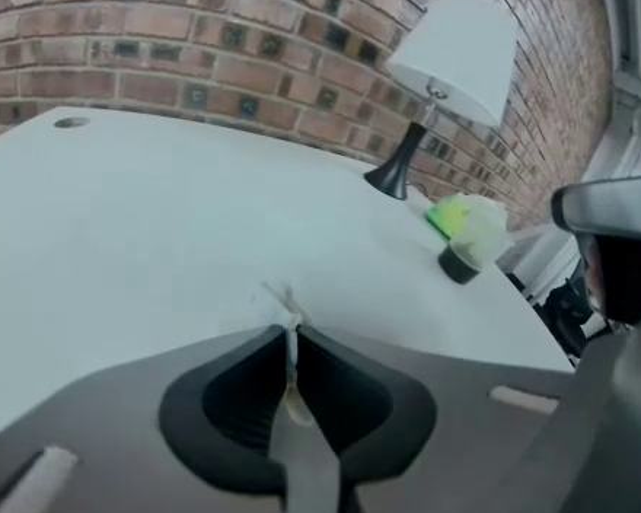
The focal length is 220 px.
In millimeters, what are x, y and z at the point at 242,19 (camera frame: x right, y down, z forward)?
(-117, -387, 219)

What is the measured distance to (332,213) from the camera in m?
0.255

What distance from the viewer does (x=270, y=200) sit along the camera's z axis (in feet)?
0.733

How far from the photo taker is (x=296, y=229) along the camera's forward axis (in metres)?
0.205

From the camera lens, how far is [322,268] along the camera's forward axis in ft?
0.596

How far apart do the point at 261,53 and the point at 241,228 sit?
0.345m

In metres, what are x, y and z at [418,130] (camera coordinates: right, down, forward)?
(0.180, -0.214, 0.336)

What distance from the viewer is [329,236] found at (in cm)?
21.8

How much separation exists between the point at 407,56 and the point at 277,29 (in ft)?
0.743

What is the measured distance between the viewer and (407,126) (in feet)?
1.612

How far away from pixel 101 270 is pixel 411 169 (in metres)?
0.702

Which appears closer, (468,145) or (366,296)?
(366,296)

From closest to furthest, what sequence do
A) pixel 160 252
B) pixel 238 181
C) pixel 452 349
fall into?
1. pixel 160 252
2. pixel 452 349
3. pixel 238 181

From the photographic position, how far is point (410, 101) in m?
0.440

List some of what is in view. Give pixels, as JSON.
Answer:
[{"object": "tissue", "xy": [284, 308]}]

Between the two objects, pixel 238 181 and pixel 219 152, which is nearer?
pixel 238 181

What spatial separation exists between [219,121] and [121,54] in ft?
0.733

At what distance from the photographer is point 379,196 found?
1.201 feet
